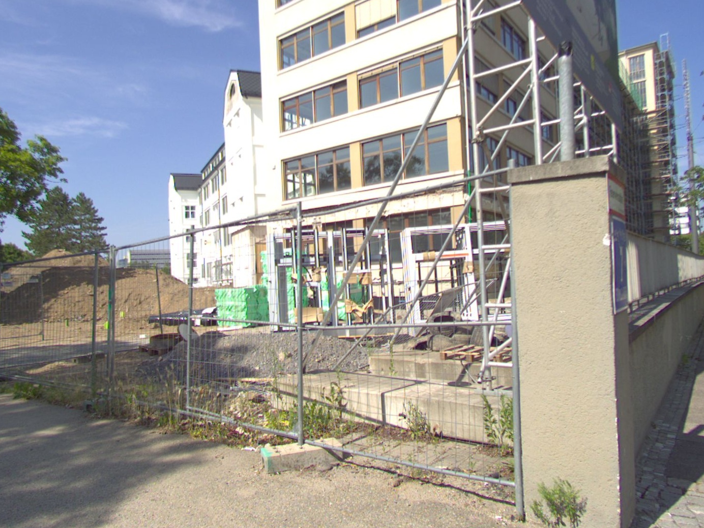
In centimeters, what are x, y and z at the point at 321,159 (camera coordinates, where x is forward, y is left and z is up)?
(3117, 190, 624)

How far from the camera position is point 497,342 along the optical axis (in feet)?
24.3

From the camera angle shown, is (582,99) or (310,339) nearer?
(582,99)

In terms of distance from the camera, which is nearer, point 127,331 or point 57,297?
point 127,331

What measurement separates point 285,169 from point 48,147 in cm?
1320

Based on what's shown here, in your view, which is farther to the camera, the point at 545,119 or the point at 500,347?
the point at 500,347

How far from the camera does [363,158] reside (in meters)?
28.0

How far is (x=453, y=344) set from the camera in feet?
23.7

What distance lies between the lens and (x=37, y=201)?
21.8 metres

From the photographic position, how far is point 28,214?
21.2m

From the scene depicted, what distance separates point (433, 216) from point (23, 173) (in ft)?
62.7

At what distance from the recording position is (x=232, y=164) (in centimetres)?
4713

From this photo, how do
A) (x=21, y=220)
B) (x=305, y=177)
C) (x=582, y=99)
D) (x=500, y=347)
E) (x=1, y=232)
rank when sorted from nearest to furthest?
(x=582, y=99) → (x=500, y=347) → (x=21, y=220) → (x=1, y=232) → (x=305, y=177)

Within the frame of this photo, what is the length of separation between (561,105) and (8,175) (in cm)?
2456

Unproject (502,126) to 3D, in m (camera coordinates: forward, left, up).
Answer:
(4.49, -1.29, 1.15)

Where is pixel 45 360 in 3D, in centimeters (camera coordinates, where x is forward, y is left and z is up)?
(1108, 699, -215)

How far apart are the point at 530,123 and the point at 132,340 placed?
13.8 meters

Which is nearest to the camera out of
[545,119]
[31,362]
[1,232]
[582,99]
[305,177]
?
[582,99]

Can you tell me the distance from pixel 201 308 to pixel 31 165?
470 inches

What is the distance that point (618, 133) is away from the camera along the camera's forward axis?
7642 millimetres

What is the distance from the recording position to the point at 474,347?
6782mm

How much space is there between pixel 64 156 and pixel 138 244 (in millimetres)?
22918

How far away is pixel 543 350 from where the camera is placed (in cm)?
707
